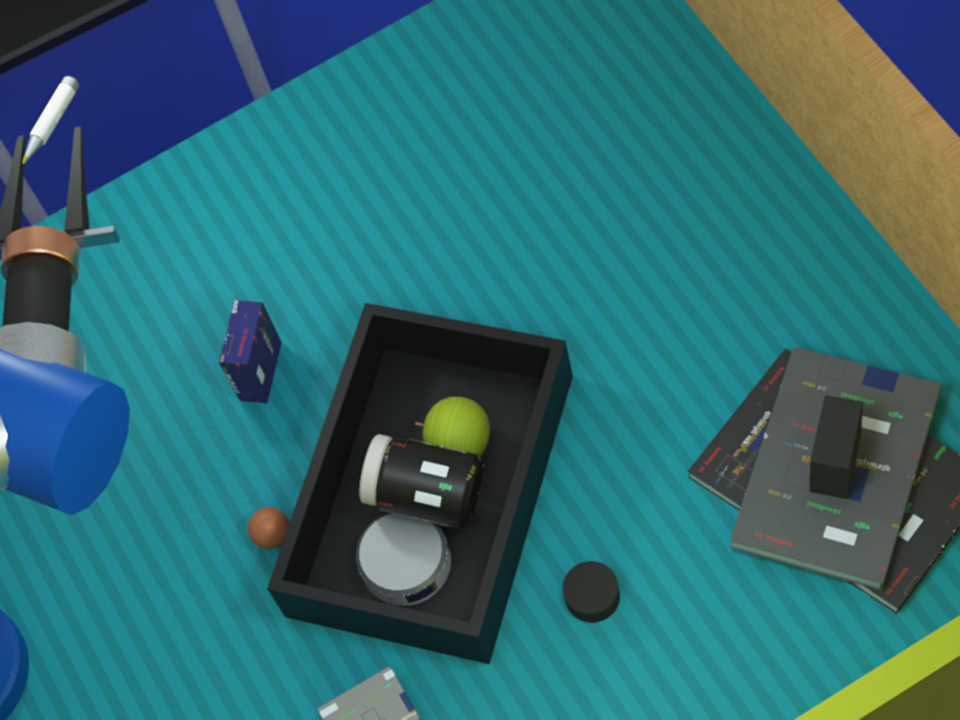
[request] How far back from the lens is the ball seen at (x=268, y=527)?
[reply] Roughly 6.3ft.
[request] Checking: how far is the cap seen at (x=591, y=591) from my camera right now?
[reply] The depth is 6.1ft.
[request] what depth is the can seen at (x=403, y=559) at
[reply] I'd estimate 6.2ft.
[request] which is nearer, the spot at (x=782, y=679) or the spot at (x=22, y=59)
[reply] the spot at (x=782, y=679)
